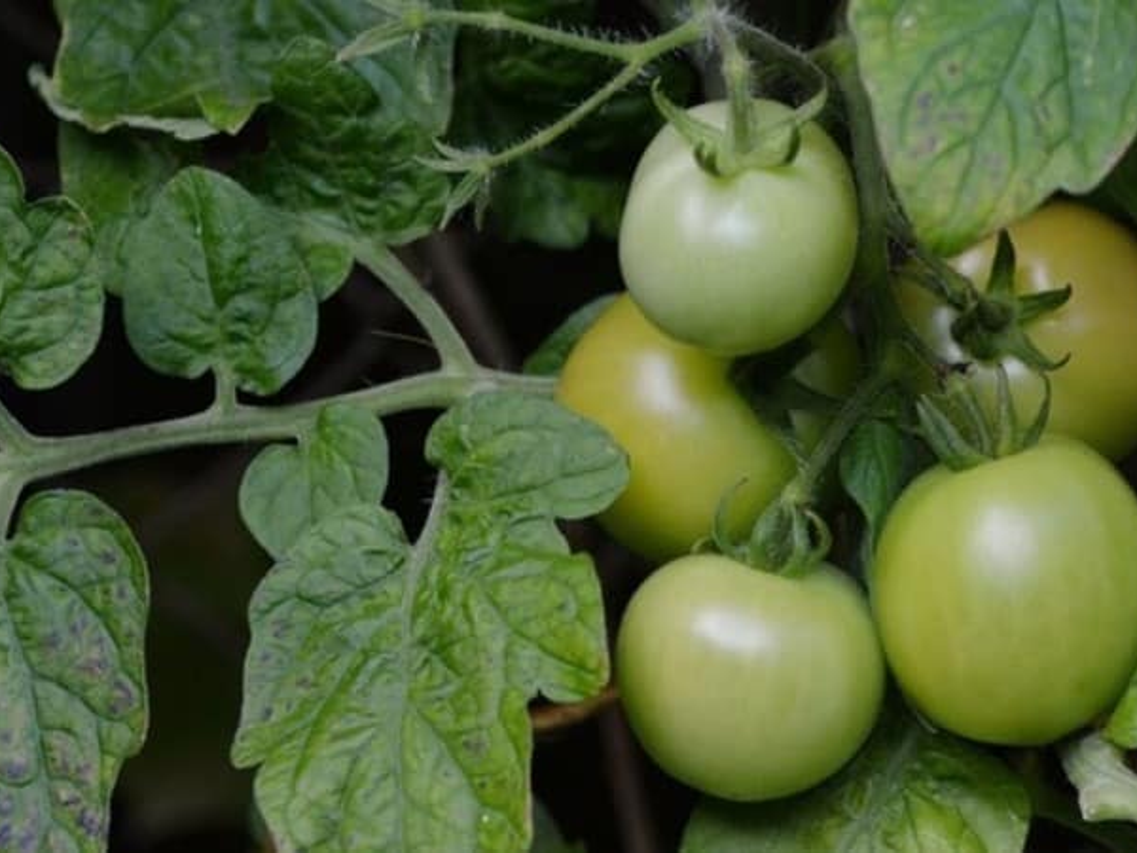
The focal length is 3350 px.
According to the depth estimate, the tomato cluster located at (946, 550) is 0.73 meters from the camera.
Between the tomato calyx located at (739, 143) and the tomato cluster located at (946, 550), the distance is 0.10 meters.
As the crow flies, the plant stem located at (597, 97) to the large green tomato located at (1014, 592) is 0.14 meters.
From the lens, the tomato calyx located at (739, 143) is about 0.72 meters away.
